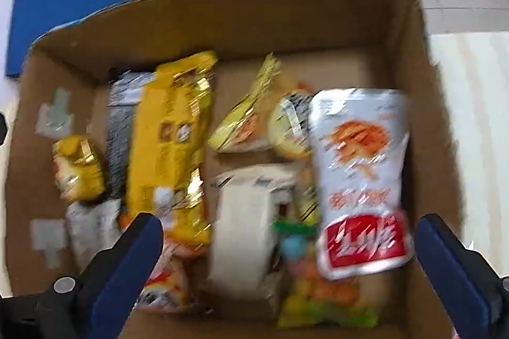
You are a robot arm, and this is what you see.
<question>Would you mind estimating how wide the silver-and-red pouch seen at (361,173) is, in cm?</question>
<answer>Approximately 5.6 centimetres</answer>
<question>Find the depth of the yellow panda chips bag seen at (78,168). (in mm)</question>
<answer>Approximately 239 millimetres</answer>
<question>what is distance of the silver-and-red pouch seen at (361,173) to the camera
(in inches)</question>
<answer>Approximately 7.8 inches</answer>
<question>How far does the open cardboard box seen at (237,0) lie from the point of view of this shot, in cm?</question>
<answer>Approximately 20.7 centimetres</answer>
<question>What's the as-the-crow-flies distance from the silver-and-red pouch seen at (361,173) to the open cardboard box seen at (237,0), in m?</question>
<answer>Approximately 0.140 metres</answer>
